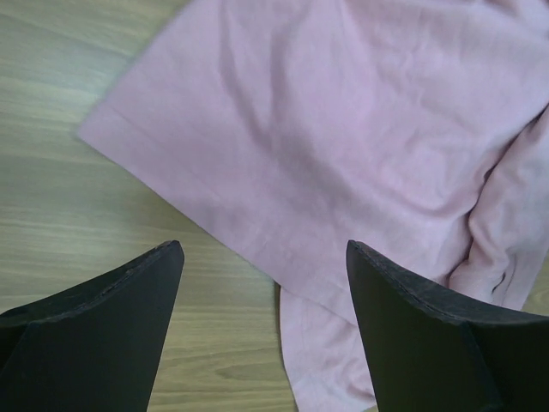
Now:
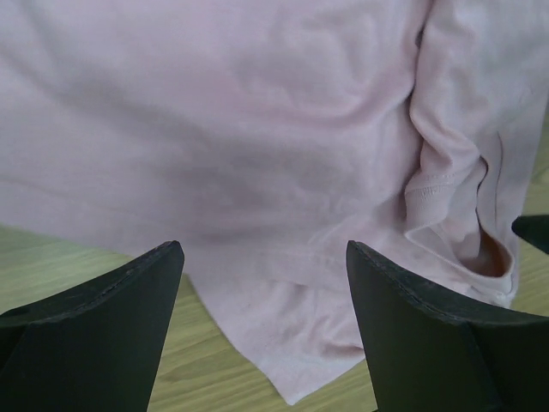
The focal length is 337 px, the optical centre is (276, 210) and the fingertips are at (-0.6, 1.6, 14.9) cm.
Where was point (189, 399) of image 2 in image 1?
[229, 398]
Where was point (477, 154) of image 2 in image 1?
[507, 264]
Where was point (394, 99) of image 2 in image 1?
[462, 209]
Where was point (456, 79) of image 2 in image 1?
[506, 209]
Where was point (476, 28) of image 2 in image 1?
[527, 181]
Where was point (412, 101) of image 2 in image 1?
[471, 214]
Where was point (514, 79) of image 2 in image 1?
[536, 220]
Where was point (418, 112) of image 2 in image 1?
[476, 222]
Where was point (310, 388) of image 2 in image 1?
out of view
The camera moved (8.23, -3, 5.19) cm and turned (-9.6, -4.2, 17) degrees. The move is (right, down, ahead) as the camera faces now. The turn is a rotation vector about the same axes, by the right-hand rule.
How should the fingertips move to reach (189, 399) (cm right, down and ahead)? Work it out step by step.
In image 1: (229, 398)
Lens distortion: small
Without the rotation = (229, 398) rotated by (9.6, 4.2, -17) degrees = (301, 332)
Shift in x = 301 − 189 = 112 px
Pixels from centre = 301 − 276 = 25 px
Depth = (focal length × move right − pixels from centre × move ahead) / shift = (337 × 8.23 − 25 × 5.19) / 112 = (2773.51 − 129.75) / 112 = 2643.76 / 112 = 23.6 cm
Right of the camera ≈ -6.2 cm
Down from the camera ≈ 13.4 cm
From the fingertips = (right, down, depth) − fingertips = (-6.2, 13.4, 23.6) − (-0.6, 1.6, 14.9) = (-5.6, 11.8, 8.7) cm
Between the fingers? no
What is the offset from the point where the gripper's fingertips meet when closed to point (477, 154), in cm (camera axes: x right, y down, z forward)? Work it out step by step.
In image 1: (507, 264)
Lens distortion: small
Without the rotation = (507, 264) rotated by (9.6, 4.2, -17) degrees = (544, 132)
Shift in x = 544 − 477 = 67 px
Pixels from centre = 544 − 276 = 268 px
Depth = (focal length × move right − pixels from centre × move ahead) / shift = (337 × 8.23 − 268 × 5.19) / 67 = (2773.51 − 1390.92) / 67 = 1382.59 / 67 = 20.6 cm
Right of the camera = (x − centre x) × depth / focal length = (477 − 276) × 20.6 / 337 = 12.3 cm
Down from the camera = (y − centre y) × depth / focal length = (154 − 210) × 20.6 / 337 = -3.4 cm
From the fingertips = (right, down, depth) − fingertips = (12.3, -3.4, 20.6) − (-0.6, 1.6, 14.9) = (12.9, -5.0, 5.7) cm
Between the fingers? no
